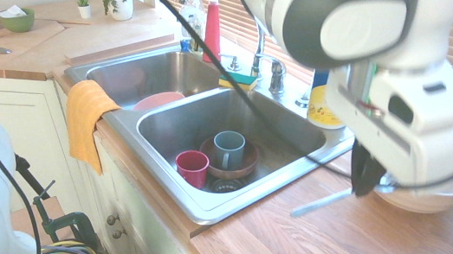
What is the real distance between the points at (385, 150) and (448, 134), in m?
0.074
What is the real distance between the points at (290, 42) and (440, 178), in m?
0.207
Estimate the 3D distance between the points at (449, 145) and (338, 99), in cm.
16.1
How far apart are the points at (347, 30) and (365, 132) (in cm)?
18.2
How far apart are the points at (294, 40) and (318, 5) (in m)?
0.033
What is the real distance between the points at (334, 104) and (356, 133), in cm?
5.1
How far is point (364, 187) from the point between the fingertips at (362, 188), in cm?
2.5
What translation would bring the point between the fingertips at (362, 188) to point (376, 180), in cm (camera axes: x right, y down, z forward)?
0.5, -1.5, -3.1
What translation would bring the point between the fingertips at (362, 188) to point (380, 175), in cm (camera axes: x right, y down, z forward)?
0.8, -2.2, -3.7
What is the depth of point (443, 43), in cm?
31.7
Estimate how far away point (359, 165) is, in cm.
46.4
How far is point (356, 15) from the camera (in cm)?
26.4
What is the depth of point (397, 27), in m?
0.277
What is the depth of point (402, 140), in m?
0.361
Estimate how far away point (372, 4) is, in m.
0.261
